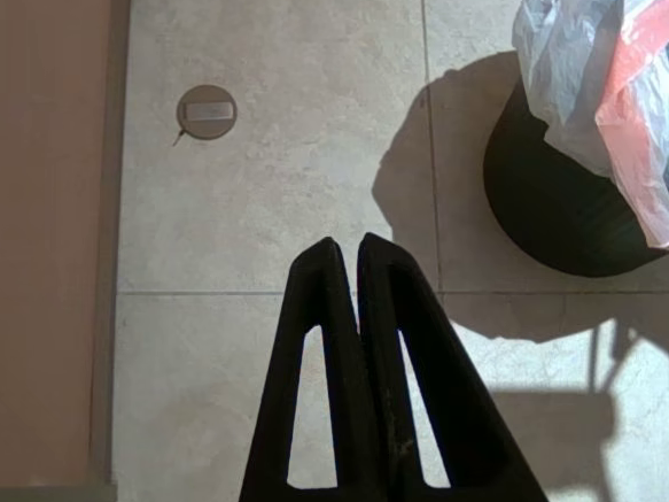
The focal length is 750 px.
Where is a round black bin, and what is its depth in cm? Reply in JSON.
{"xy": [566, 218], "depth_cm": 63.1}
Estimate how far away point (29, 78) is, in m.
0.487
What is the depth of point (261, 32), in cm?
79.9
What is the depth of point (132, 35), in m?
0.788
